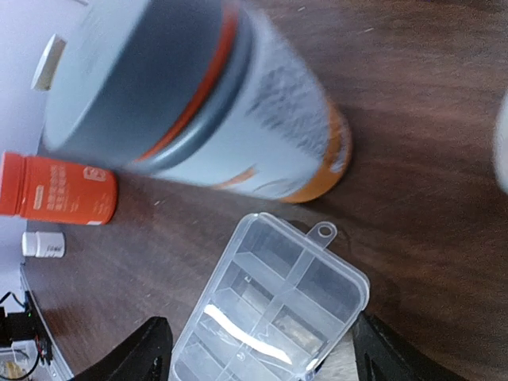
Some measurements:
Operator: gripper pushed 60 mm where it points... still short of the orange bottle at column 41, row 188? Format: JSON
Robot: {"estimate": true}
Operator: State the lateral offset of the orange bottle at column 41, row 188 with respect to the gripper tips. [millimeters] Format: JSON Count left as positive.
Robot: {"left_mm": 166}
